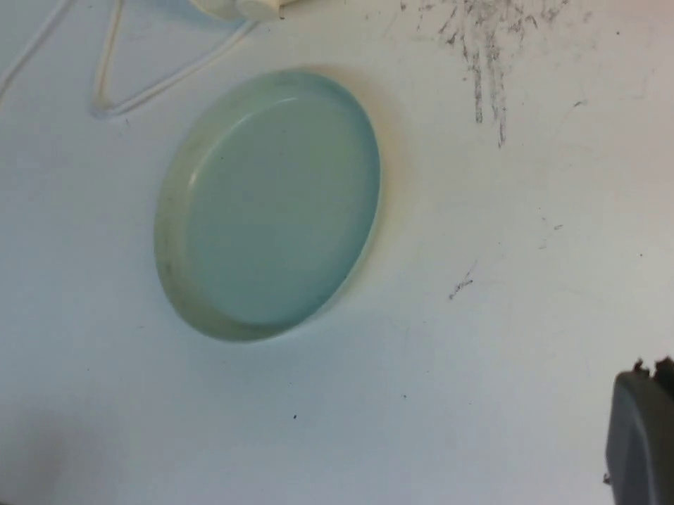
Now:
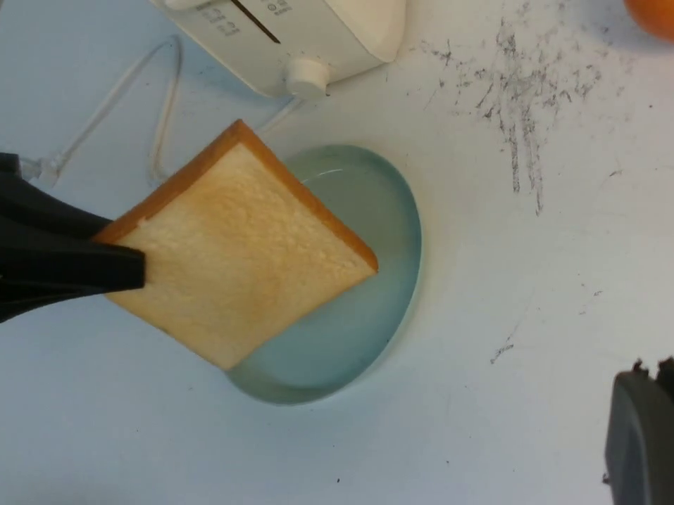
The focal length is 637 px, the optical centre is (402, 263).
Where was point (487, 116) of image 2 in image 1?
[450, 42]
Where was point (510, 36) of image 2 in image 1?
out of view
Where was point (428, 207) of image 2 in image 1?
[387, 138]
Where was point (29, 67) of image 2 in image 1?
out of view
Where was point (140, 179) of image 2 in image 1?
[84, 108]
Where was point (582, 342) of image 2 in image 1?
[540, 277]
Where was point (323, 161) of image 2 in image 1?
[277, 89]
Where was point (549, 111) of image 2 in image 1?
[514, 37]
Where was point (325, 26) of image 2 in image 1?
out of view
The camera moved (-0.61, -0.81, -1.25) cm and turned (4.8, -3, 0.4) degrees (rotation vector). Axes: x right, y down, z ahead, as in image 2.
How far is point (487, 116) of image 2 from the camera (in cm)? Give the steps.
Match in image 1: (450, 42)
Lens distortion: small
Without the rotation = (450, 42) rotated by (-4.8, 3, -0.4) degrees = (481, 99)
Parallax in y = 99 - 116 = -17 px
Pixels from centre = 99 - 263 = -164 px
Depth = (focal length · move down - pixels from centre · move ahead) / parallax = (637 · (-0.81) - (-164) · (-1.25)) / (-17) = (-515.97 - 205) / (-17) = -720.97 / (-17) = 42.4 cm
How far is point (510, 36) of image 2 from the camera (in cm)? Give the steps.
Match in image 1: out of view, so can't triangulate
Estimated depth ≈ 43.8 cm
